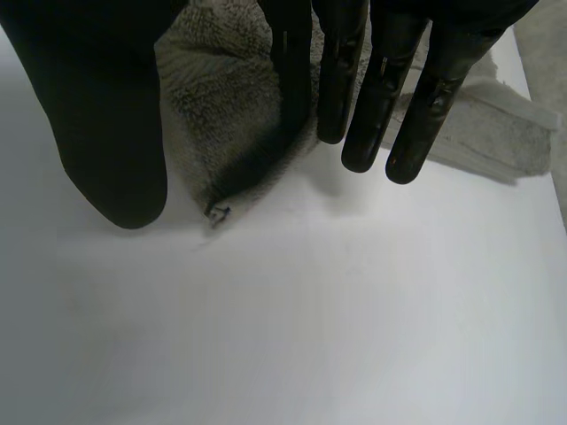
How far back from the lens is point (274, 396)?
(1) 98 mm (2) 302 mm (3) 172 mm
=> (2)
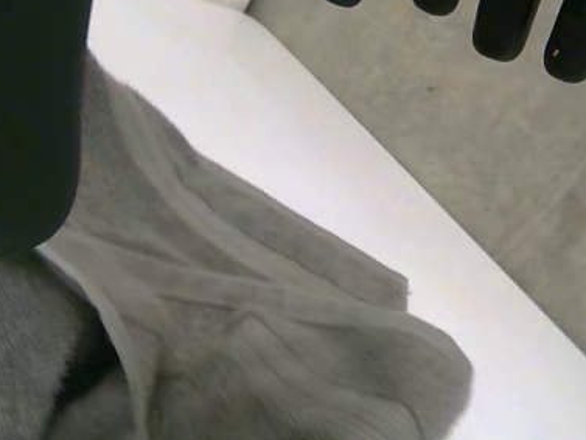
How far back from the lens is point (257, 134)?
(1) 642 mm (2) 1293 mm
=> (1)
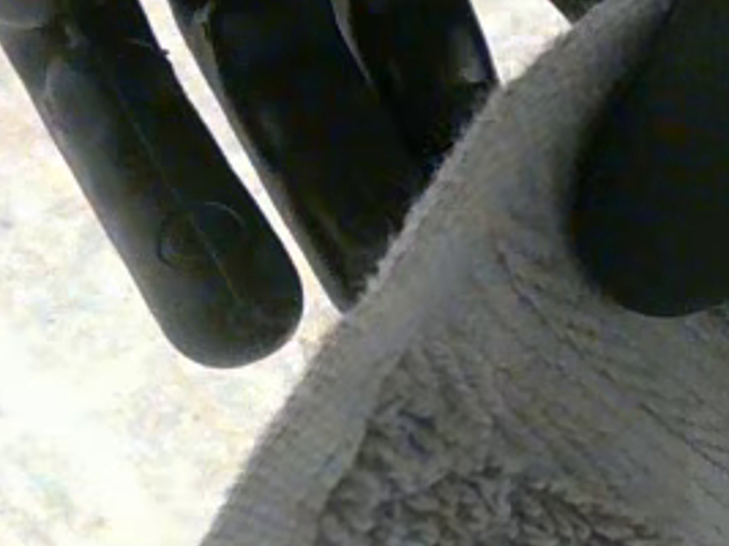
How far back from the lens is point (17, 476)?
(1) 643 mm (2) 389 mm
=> (1)
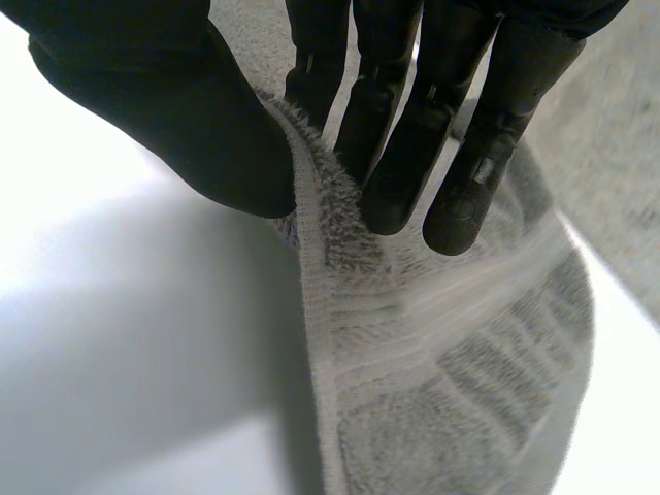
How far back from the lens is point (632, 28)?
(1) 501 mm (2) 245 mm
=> (1)
